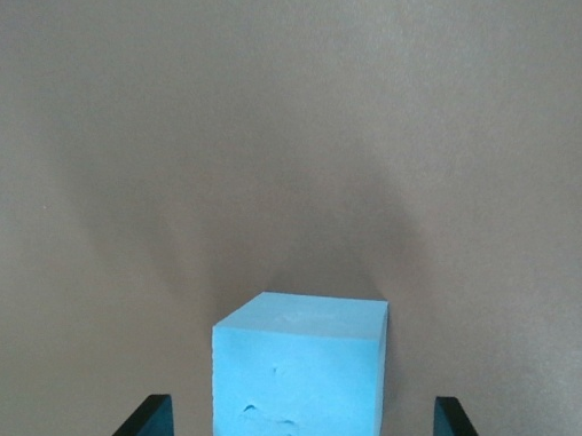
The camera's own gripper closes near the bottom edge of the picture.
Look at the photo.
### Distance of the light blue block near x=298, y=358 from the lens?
154 mm

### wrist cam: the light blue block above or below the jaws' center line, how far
27 mm up

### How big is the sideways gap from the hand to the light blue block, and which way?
1 mm to the left

